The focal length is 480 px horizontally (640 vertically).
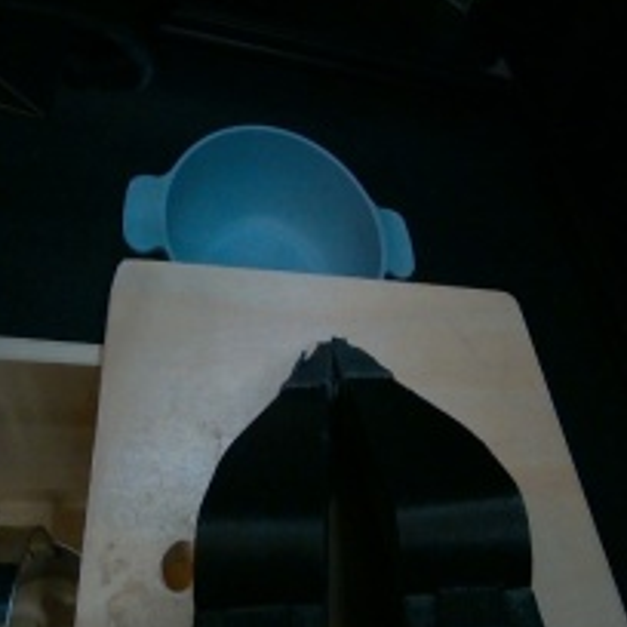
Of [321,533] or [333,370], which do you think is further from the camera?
[333,370]

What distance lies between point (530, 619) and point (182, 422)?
0.095 m

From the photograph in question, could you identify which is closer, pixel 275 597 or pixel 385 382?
pixel 275 597

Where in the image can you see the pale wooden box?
(247, 336)

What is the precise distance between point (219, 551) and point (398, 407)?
0.149 ft

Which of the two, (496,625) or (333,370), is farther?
(333,370)

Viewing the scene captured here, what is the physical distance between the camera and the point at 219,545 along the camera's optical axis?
0.235 feet

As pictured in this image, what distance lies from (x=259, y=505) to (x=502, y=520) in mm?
37

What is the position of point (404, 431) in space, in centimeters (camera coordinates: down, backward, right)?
(1.7, -9.3, 1.7)

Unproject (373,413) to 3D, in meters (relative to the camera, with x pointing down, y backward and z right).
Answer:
(0.016, -0.100, 0.012)

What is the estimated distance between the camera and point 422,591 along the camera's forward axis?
7.2cm

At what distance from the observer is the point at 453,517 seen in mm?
72

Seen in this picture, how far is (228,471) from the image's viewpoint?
8.2cm

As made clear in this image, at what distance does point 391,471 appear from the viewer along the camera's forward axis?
0.270ft

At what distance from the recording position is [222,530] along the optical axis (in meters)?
0.072

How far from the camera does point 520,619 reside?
0.070 meters

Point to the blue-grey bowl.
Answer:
[262, 201]

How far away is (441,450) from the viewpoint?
0.086 m

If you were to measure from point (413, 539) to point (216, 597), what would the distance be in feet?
0.099
